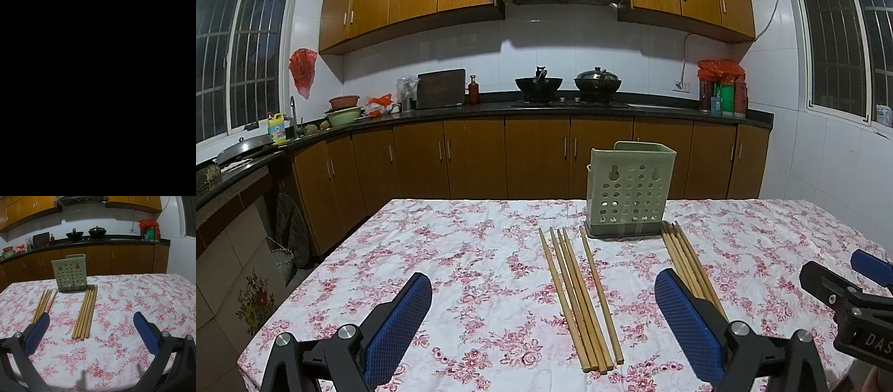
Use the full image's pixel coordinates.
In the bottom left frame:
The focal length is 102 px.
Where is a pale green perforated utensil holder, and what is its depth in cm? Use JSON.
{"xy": [70, 273], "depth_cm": 38.7}
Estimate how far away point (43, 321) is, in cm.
9.7
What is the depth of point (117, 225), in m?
1.743
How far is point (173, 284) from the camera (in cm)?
42.0
